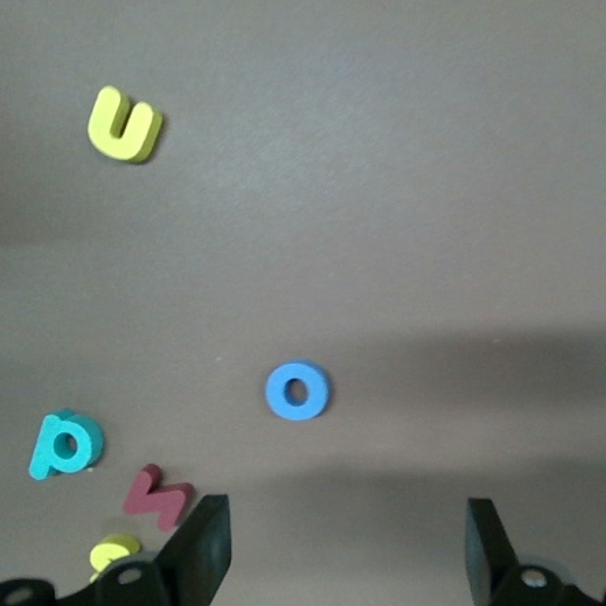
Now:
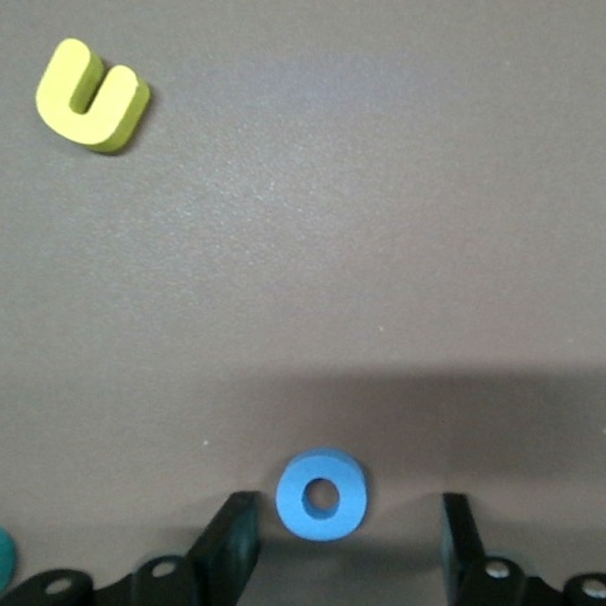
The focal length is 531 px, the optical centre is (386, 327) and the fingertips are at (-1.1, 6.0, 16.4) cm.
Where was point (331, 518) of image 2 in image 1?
[303, 405]
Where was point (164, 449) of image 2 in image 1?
[191, 364]
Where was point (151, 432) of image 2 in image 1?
[181, 354]
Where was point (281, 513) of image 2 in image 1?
[268, 401]
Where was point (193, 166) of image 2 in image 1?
[196, 167]
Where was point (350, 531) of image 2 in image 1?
[317, 414]
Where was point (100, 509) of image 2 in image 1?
[154, 405]
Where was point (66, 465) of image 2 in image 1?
[129, 377]
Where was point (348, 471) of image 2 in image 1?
[312, 373]
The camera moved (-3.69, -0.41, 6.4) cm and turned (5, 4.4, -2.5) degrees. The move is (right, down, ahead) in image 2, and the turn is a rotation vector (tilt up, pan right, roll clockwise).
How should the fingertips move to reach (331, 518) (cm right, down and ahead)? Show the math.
Match in image 1: (303, 405)
Lens distortion: small
Corrected for the turn = (303, 405) rotated by (-5, -4.4, 2.5) degrees = (254, 450)
Parallax in x = 254 − 331 = -77 px
Pixels from centre = 254 − 386 = -132 px
Depth = (focal length × move right − pixels from centre × move ahead) ÷ parallax = (531 × (-3.69) − (-132) × 6.4) ÷ (-77) = (-1959.39 − (-844.8)) ÷ (-77) = -1114.59 ÷ (-77) = 14.5 cm
Right of the camera = (x − centre x) × depth ÷ focal length = (331 − 386) × 14.5 ÷ 531 = -1.5 cm
Down from the camera = (y − centre y) × depth ÷ focal length = (518 − 327) × 14.5 ÷ 531 = 5.2 cm
From the fingertips = (right, down, depth) − fingertips = (-1.5, 5.2, 14.5) − (-1.1, 6.0, 16.4) = (-0.4, -0.8, -1.9) cm
If I closed now, would that point be between the fingertips? yes
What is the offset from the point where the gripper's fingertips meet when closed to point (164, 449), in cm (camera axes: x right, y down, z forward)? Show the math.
Match in image 1: (191, 364)
Lens distortion: small
Corrected for the turn = (191, 364) rotated by (-5, -4.4, 2.5) degrees = (139, 403)
Parallax in y = 403 − 449 = -46 px
Pixels from centre = 403 − 327 = 76 px
Depth = (focal length × move down − pixels from centre × move ahead) ÷ parallax = (531 × (-0.41) − 76 × 6.4) ÷ (-46) = (-217.71 − 486.4) ÷ (-46) = -704.11 ÷ (-46) = 15.3 cm
Right of the camera = (x − centre x) × depth ÷ focal length = (164 − 386) × 15.3 ÷ 531 = -6.4 cm
Down from the camera = (y − centre y) × depth ÷ focal length = (449 − 327) × 15.3 ÷ 531 = 3.5 cm
From the fingertips = (right, down, depth) − fingertips = (-6.4, 3.5, 15.3) − (-1.1, 6.0, 16.4) = (-5.3, -2.5, -1.1) cm
If I closed now, would that point be between the fingertips? no
